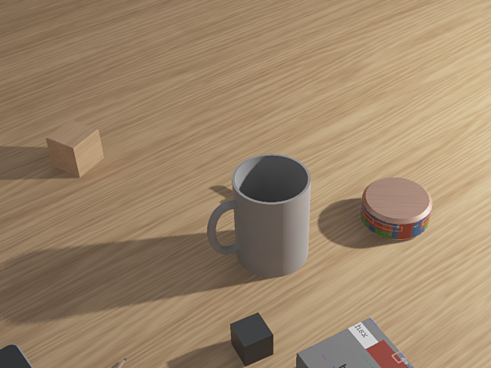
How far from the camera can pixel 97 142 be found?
996 millimetres

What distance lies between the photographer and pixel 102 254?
34.57 inches

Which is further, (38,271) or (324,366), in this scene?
(38,271)

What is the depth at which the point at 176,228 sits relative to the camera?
90.9 cm

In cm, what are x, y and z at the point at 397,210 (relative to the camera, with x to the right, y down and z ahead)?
(18.2, 3.2, 87.0)

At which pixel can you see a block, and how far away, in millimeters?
[252, 339], 734 millimeters

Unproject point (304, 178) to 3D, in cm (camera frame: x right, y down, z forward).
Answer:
(6.6, -0.7, 82.0)

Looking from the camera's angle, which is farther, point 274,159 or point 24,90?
point 24,90

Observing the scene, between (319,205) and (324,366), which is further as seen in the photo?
(319,205)

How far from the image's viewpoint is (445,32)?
1.265 m

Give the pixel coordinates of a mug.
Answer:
(268,225)

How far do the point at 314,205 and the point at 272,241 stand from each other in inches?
5.79

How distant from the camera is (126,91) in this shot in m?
1.152

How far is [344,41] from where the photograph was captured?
125.3 centimetres

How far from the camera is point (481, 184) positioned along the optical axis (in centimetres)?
95.5

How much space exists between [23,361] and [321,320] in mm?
318

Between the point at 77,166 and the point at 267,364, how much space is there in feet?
1.303

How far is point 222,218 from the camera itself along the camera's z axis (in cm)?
92.0

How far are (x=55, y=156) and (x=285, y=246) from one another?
369 millimetres
